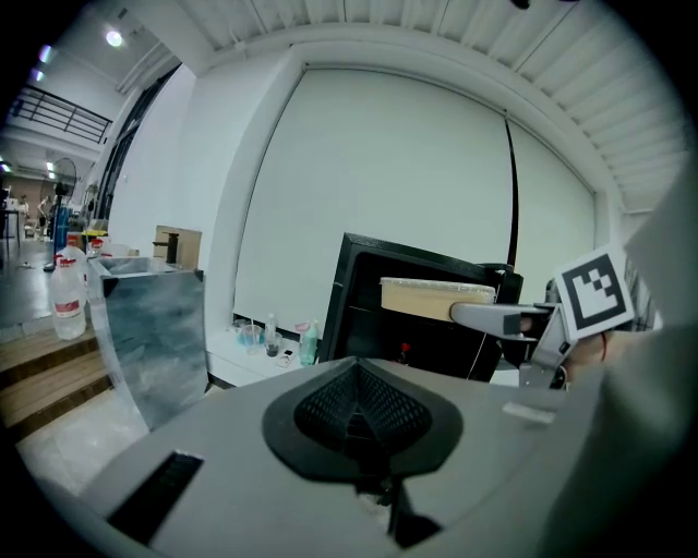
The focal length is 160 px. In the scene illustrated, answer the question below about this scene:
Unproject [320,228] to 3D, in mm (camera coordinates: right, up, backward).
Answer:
(-162, 268, -862)

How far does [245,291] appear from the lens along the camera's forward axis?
3.032ft

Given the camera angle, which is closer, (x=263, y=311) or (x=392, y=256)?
(x=392, y=256)

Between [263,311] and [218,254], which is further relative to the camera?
[263,311]

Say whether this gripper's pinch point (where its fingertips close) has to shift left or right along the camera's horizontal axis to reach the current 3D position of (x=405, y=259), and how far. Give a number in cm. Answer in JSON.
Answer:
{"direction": "right", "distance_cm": 10.5}

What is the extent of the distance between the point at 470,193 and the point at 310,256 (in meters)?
1.017

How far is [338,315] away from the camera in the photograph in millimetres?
345

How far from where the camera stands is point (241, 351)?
0.811m

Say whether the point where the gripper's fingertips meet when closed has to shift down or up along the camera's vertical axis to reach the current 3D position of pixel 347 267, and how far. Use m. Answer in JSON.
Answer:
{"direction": "up", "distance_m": 0.075}

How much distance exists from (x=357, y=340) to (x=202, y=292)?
2.716 feet

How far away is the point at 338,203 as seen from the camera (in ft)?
2.770

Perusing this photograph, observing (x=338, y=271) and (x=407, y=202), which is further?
(x=407, y=202)

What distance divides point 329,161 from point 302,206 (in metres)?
0.306

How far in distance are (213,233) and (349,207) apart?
0.738 m

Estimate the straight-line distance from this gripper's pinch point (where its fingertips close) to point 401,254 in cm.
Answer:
25.9

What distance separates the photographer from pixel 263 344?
0.876 m

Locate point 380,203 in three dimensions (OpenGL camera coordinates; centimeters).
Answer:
(16.1, 40.1, -83.2)

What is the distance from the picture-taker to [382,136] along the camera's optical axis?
79.2 cm

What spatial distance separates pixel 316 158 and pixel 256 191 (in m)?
0.412

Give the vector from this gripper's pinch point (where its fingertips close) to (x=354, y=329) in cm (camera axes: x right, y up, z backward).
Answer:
(1.1, -14.6, -50.5)

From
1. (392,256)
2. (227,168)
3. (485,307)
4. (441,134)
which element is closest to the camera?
(485,307)

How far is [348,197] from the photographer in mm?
839

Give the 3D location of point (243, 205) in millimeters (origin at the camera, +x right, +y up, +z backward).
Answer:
(-636, 435, -841)

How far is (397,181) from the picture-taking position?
815 millimetres

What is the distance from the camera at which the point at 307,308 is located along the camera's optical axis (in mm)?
909

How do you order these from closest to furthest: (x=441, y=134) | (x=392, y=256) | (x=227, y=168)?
(x=392, y=256) → (x=227, y=168) → (x=441, y=134)

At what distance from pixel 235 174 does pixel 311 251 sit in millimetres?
615
